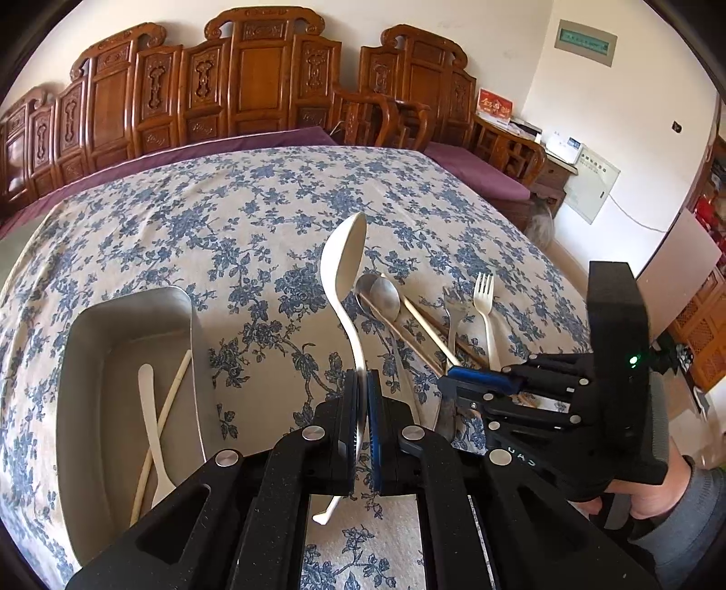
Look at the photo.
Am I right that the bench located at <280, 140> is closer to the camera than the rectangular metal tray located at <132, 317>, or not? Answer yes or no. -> No.
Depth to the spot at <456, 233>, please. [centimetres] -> That's 39.9 cm.
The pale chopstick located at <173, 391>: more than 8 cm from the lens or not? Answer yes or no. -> Yes.
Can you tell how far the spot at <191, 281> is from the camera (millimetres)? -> The spot at <191, 281> sits about 249 mm away.
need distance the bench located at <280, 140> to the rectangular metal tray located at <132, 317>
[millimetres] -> Roughly 948 mm.
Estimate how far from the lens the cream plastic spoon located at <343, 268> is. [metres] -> That's 0.153 m.
